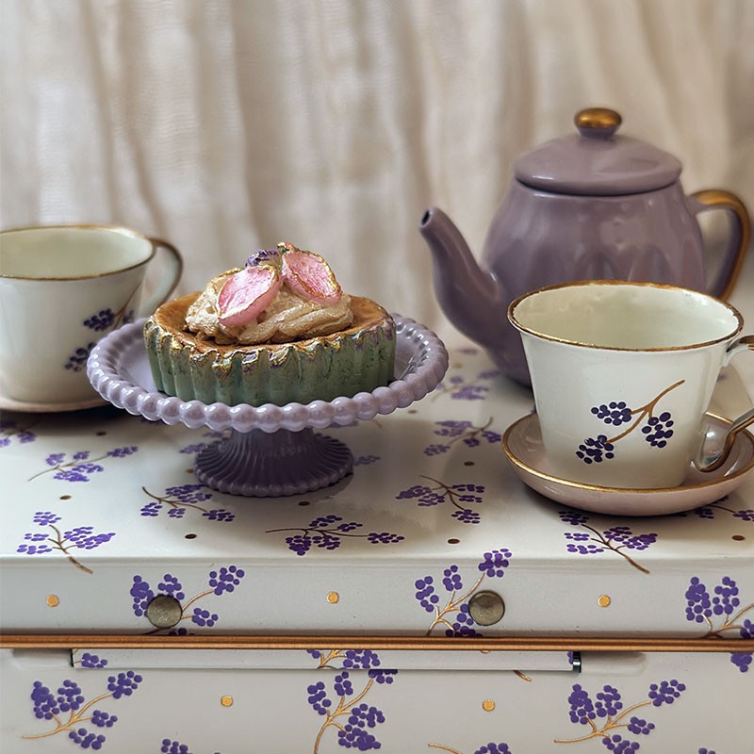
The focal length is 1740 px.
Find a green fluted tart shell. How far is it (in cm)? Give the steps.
Pixel: (270, 361)
Edge pixels: (150, 363), (393, 359)
Span in pixels = √((393 - 150)² + (363 - 359)²) = 243 px
True span ≈ 6.8 cm
Depth = focal length × true span / span in pixels = 1740 × 6.8 / 243 = 48.7 cm
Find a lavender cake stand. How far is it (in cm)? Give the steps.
Pixel: (268, 426)
Edge pixels: (98, 392), (432, 389)
Span in pixels = √((432 - 98)² + (392 - 389)²) = 334 px
True span ≈ 9.8 cm
Depth = focal length × true span / span in pixels = 1740 × 9.8 / 334 = 51.1 cm
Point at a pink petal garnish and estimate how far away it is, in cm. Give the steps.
Pixel: (247, 294)
Edge pixels: (218, 319), (276, 270)
Span in pixels = √((276 - 218)² + (319 - 270)²) = 76 px
True span ≈ 2.2 cm
Depth = focal length × true span / span in pixels = 1740 × 2.2 / 76 = 50.4 cm
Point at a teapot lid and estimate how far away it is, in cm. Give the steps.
Pixel: (597, 160)
Edge pixels: (516, 160), (680, 162)
Span in pixels = √((680 - 516)² + (162 - 160)²) = 164 px
True span ≈ 5.2 cm
Depth = focal length × true span / span in pixels = 1740 × 5.2 / 164 = 55.2 cm
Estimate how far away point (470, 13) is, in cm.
64.9
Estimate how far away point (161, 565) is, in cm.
47.3
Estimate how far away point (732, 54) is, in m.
0.66
